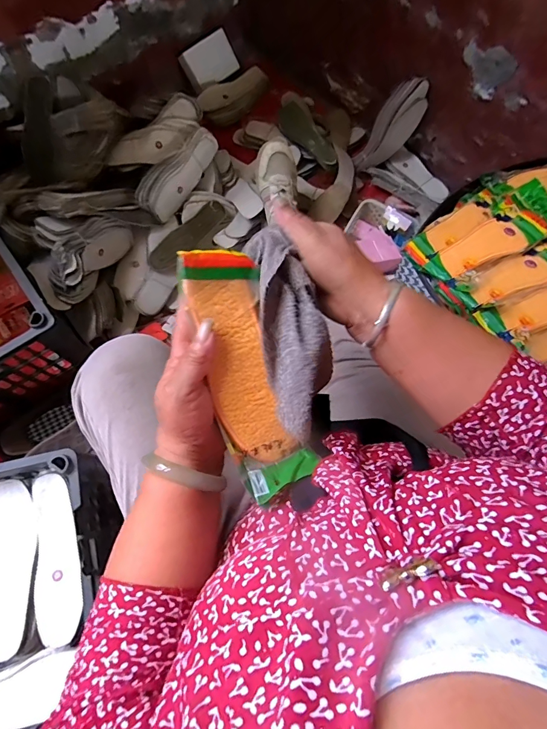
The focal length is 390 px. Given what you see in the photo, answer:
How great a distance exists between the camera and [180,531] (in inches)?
11.69

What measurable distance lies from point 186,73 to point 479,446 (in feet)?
4.17

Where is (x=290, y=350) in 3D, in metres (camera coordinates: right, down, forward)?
(0.013, -0.011, 0.304)

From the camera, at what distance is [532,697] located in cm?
14.3

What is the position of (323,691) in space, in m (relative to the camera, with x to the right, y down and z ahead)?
(0.022, 0.142, 0.167)

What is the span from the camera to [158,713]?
209 mm

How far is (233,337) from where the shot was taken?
31.3 cm

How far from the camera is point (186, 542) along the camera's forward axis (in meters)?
0.30

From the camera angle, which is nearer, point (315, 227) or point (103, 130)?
point (315, 227)

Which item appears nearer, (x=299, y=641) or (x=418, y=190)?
(x=299, y=641)

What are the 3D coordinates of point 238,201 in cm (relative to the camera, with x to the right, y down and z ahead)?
(-8.5, -40.1, 94.8)

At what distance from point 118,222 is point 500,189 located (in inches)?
29.95

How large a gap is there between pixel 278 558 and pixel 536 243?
2.016 ft

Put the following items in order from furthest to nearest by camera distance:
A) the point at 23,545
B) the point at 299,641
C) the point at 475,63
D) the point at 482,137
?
the point at 482,137, the point at 475,63, the point at 23,545, the point at 299,641

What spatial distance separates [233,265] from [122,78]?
1044 mm

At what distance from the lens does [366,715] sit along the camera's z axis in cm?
15.1

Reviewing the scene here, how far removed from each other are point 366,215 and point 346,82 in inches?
17.74

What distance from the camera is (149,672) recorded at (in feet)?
0.86

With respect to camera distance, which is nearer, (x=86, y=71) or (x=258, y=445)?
(x=258, y=445)

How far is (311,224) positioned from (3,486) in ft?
1.93

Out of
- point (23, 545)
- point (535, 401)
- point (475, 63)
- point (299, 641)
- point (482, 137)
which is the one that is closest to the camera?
point (299, 641)

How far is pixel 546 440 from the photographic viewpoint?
300mm

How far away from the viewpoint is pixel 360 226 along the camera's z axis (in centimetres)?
95.8
